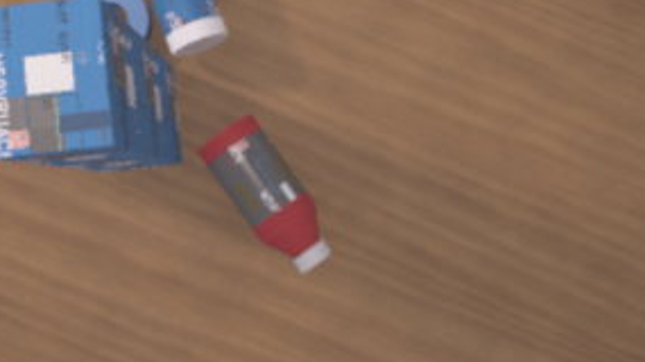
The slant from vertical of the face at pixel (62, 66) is 90°.
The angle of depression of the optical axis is 89°.
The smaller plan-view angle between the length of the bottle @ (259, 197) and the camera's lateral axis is 54°.
